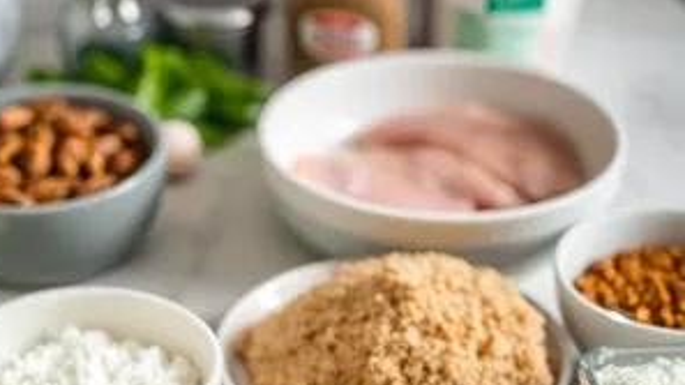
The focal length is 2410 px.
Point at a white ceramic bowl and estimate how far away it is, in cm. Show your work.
Pixel: (411, 88)
Endpoints: (264, 148), (623, 157)
Size in pixels = sqrt((623 - 264)**2 + (157 - 148)**2) = 359 px
Actual size ~ 20.0 cm
Distance from the camera = focal length * actual size / size in pixels = 2410 * 20.0 / 359 = 134.3 cm
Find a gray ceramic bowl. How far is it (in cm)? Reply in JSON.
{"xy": [47, 224], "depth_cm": 122.7}
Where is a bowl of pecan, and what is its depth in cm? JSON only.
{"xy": [40, 180], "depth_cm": 125.7}
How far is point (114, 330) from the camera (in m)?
1.190
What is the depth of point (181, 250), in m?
1.303
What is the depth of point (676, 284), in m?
1.180
